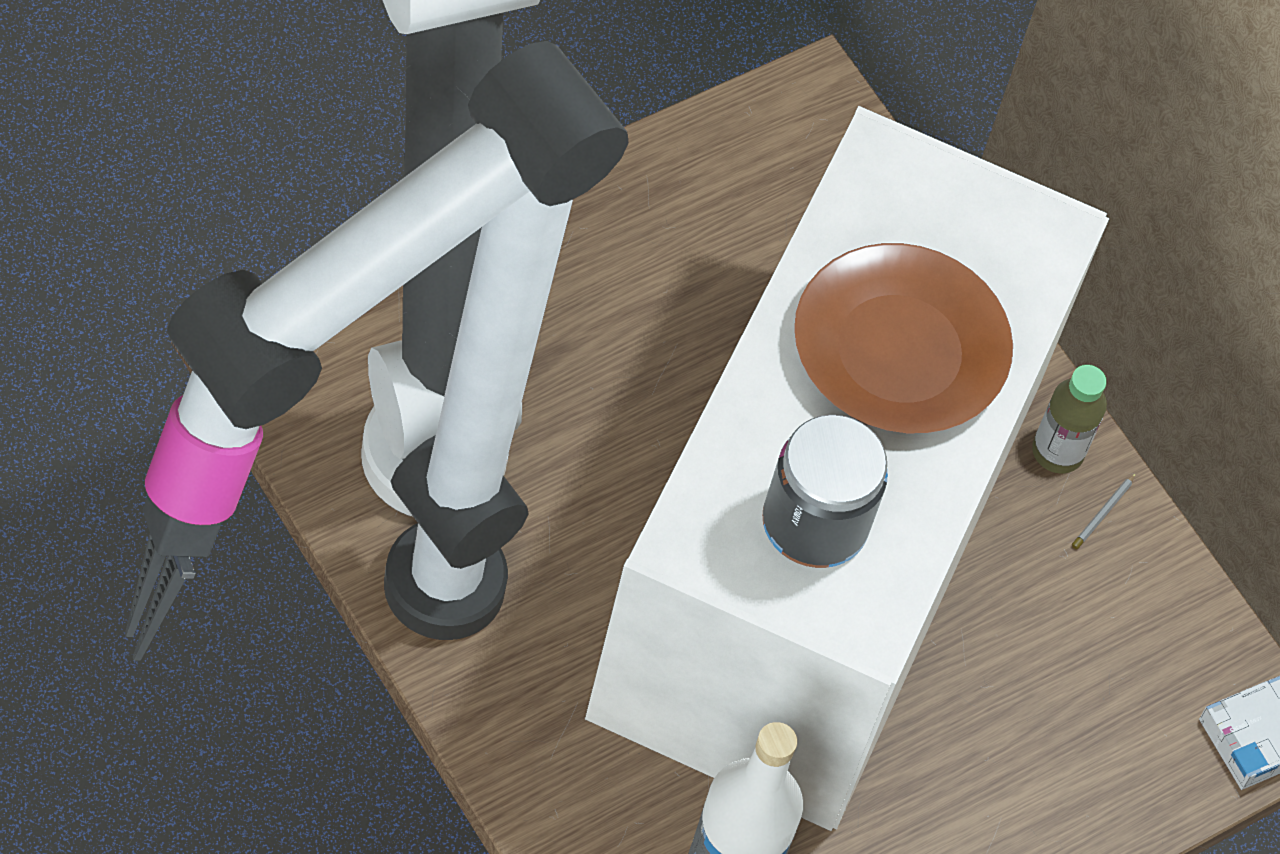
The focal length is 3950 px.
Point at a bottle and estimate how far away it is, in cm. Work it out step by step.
Location: (753, 801)
Opposite edges: (713, 781), (802, 810)
Size in pixels = √((802 − 713)² + (810 − 781)²) = 94 px
Physical size ≈ 7.4 cm
Depth = focal length × physical size ÷ size in pixels = 3950 × 7.4 ÷ 94 = 311.0 cm
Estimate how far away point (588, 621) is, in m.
3.407
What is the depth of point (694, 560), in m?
3.128
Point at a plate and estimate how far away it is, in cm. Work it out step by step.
Location: (903, 338)
Opposite edges: (795, 338), (1012, 338)
Size in pixels = 1012 − 795 = 217 px
Physical size ≈ 18.1 cm
Depth = focal length × physical size ÷ size in pixels = 3950 × 18.1 ÷ 217 = 329.5 cm
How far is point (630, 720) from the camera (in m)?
3.327
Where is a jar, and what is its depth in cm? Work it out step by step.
Location: (825, 491)
Opposite edges: (801, 564), (850, 418)
Size in pixels = √((850 − 801)² + (564 − 418)²) = 154 px
Physical size ≈ 12.6 cm
Depth = focal length × physical size ÷ size in pixels = 3950 × 12.6 ÷ 154 = 323.2 cm
